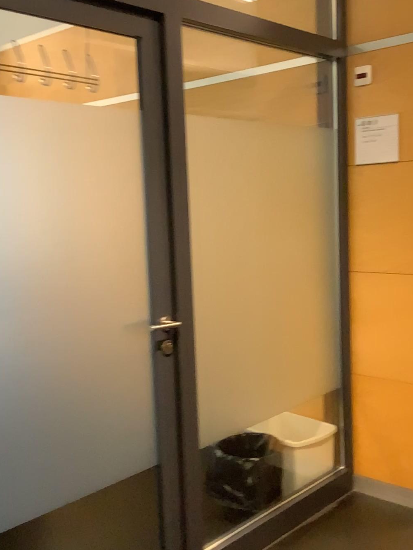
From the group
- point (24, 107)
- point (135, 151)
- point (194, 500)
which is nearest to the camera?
point (24, 107)

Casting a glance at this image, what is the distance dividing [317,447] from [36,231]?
6.37ft

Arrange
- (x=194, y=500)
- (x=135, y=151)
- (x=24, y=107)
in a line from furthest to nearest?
(x=194, y=500) > (x=135, y=151) > (x=24, y=107)

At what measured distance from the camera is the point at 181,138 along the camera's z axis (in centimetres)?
231

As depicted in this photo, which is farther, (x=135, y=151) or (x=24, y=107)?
(x=135, y=151)

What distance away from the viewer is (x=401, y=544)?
271 centimetres

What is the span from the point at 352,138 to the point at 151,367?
1.48 m

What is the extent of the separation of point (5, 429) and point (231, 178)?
1.24 metres

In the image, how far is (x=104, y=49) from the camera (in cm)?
431

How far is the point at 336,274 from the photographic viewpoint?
313 centimetres

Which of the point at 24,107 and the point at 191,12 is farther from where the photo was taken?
the point at 191,12

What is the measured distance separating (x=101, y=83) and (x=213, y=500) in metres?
2.71

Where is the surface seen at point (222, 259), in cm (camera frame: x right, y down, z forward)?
(6, -6, 253)

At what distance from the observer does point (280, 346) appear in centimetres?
297

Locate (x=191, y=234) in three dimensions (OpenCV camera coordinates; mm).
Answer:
(-55, -146, 2384)

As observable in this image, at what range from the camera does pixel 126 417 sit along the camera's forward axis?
7.35ft

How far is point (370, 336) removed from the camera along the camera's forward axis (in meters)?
3.09

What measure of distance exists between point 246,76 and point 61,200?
1.75 m

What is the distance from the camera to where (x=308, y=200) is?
3189mm

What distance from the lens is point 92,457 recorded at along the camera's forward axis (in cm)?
212

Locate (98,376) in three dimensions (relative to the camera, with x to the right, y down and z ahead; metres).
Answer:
(-0.35, 0.33, 2.14)

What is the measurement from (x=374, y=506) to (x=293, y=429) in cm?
53
